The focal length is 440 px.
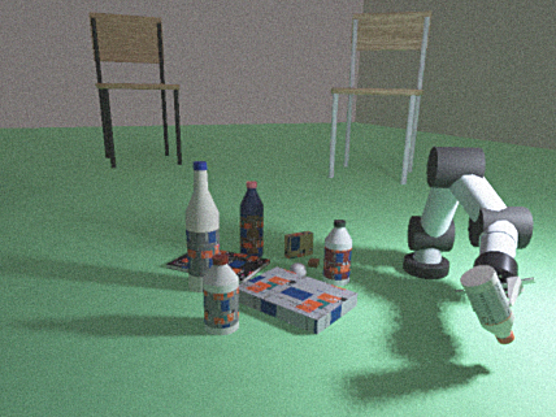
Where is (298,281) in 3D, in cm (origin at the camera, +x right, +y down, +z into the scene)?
(4.7, 17.1, 102.5)

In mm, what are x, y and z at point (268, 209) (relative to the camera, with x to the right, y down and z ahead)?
(-39, 7, 1755)

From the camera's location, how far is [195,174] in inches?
38.73

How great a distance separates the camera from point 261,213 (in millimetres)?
1228

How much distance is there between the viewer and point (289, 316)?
0.897m

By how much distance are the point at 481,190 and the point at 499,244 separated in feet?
0.472

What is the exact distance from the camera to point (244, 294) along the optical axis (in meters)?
0.967

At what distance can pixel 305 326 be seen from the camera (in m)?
0.873

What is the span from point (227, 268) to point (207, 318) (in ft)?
0.360

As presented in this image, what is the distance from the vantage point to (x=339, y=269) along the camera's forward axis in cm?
107.0

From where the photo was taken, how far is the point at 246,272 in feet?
3.693

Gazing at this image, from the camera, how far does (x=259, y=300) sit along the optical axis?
0.943m

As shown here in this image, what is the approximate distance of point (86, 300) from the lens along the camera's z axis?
38.67 inches

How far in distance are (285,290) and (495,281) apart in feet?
1.428

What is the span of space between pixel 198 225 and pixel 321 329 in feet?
1.160

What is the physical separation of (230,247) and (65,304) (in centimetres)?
50.0

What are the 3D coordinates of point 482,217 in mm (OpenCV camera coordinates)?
(424, 20, 920)
